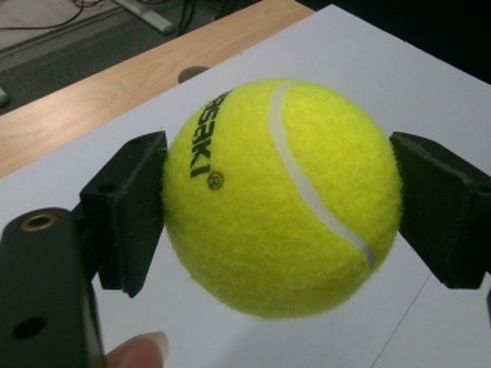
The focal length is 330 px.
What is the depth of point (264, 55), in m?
0.411
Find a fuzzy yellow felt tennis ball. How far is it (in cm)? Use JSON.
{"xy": [280, 197], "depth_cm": 6.3}
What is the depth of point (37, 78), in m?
1.407
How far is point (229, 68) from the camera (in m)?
0.388
